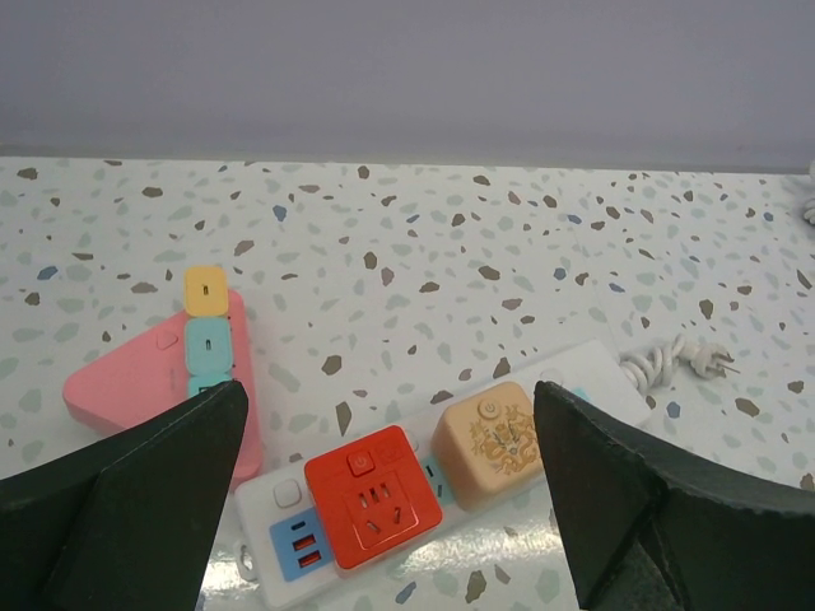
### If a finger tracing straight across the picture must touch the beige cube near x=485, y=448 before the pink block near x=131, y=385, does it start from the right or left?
right

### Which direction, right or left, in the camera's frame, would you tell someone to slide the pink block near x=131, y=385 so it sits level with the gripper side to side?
right

